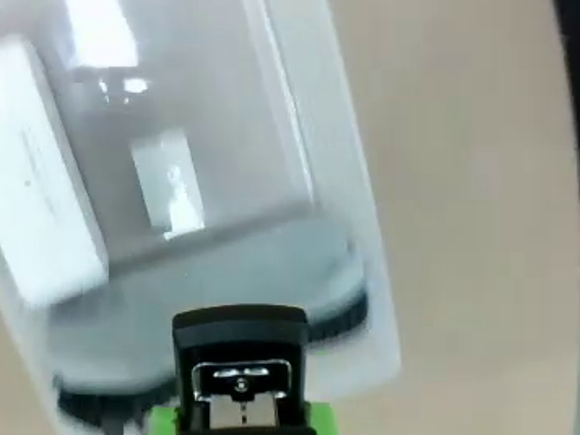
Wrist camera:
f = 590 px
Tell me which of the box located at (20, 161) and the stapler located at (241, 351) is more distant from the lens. box
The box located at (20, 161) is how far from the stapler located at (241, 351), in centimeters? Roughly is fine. 19
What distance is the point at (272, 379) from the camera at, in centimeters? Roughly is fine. 14
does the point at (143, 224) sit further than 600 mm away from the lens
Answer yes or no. no
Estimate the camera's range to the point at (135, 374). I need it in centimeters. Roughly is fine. 28
